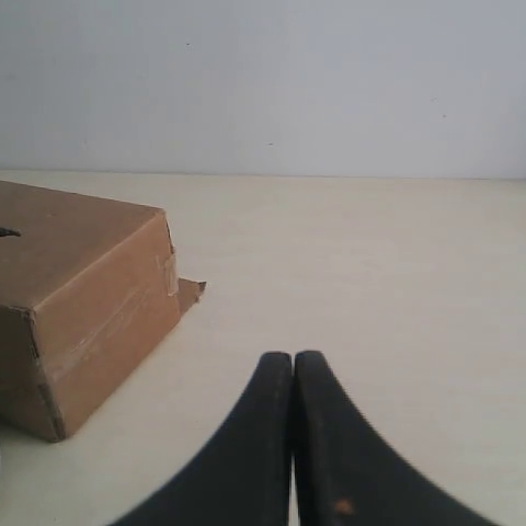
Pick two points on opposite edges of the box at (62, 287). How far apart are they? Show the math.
Real span ≈ 17.0 cm
Endpoints: (37, 434), (78, 195)
Span in pixels = √((78 - 37)² + (434 - 195)²) = 242 px
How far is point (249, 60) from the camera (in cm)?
63.1
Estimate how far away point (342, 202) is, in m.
0.63
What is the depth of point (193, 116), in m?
0.67
